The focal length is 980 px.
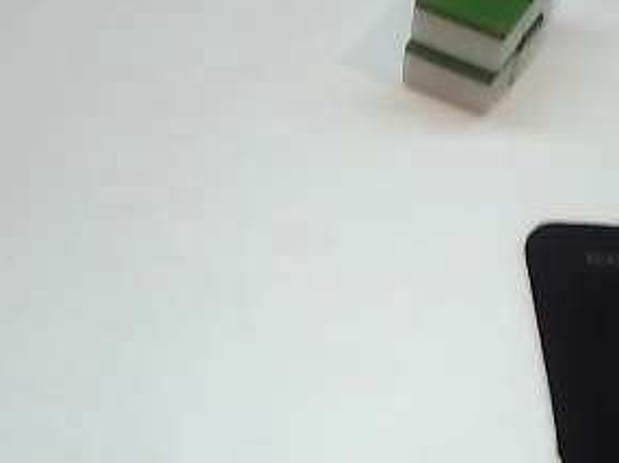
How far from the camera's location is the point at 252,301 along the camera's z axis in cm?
37.2

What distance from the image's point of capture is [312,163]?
43.0 centimetres

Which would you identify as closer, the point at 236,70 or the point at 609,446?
the point at 609,446

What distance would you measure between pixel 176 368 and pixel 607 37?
30.4 centimetres

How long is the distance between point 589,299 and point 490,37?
0.131 metres

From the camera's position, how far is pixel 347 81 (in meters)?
0.475

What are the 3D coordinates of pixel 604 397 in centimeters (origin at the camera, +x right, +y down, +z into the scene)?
(10.6, 5.9, 34.1)

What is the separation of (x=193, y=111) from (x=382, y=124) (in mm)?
82

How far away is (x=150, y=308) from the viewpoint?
36.8 cm

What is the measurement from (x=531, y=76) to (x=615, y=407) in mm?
205

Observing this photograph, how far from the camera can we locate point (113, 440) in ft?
1.072

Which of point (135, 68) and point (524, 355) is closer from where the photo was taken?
point (524, 355)

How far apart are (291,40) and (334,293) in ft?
0.544

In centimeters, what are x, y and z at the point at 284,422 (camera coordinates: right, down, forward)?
(-0.9, 6.5, 33.3)

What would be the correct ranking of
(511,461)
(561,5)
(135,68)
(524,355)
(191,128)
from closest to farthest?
(511,461) < (524,355) < (191,128) < (135,68) < (561,5)

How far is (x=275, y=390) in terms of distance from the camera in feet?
1.124

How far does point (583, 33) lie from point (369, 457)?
29.3cm

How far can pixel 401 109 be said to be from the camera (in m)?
0.462

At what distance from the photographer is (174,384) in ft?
1.128

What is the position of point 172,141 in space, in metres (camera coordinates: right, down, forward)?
(-0.057, -0.037, 0.436)

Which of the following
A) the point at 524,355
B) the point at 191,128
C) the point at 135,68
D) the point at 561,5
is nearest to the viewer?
the point at 524,355

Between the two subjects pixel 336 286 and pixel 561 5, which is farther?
pixel 561 5

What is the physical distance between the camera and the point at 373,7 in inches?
20.54
